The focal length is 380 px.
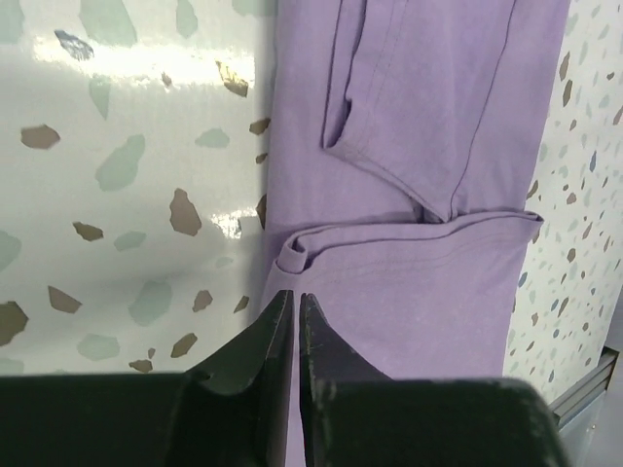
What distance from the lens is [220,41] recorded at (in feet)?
0.48

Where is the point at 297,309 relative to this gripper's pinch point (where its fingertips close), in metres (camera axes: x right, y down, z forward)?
(-0.002, 0.011, 0.036)

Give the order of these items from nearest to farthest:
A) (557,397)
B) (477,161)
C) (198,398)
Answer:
1. (198,398)
2. (477,161)
3. (557,397)

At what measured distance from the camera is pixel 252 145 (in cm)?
16.7

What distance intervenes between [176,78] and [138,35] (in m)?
0.02

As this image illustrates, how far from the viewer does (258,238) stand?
0.597ft

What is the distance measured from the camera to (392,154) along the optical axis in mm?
195

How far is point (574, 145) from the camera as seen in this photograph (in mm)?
338

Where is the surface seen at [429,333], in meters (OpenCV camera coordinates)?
(0.079, 0.068, 0.267)

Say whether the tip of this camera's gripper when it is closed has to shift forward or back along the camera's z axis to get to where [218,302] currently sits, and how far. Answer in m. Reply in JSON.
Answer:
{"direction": "forward", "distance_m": 0.031}

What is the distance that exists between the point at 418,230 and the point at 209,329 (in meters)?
0.12

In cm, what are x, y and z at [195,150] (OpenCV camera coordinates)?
(-5.0, -3.5, 15.4)

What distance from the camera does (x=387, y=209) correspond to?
0.698ft

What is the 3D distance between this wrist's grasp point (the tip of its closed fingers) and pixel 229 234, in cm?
4.8

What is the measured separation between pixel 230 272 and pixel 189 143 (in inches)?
2.42

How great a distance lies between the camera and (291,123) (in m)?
0.17

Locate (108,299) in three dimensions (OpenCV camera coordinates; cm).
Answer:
(-8.4, 2.5, 15.1)

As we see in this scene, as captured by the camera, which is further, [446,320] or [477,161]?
[446,320]

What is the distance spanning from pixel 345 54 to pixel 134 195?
109 mm

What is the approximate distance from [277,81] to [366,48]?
0.150 ft

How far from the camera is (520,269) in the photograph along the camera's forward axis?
0.32 meters

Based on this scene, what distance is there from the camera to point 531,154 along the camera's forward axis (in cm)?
28.4

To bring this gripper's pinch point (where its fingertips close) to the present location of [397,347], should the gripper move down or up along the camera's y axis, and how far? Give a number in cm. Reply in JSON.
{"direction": "down", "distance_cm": 4.9}

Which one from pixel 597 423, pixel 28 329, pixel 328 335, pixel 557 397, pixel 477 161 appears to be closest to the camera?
pixel 328 335

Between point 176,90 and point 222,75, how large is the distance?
2.0 cm

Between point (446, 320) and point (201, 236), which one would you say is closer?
point (201, 236)

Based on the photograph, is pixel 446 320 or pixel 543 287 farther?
pixel 543 287
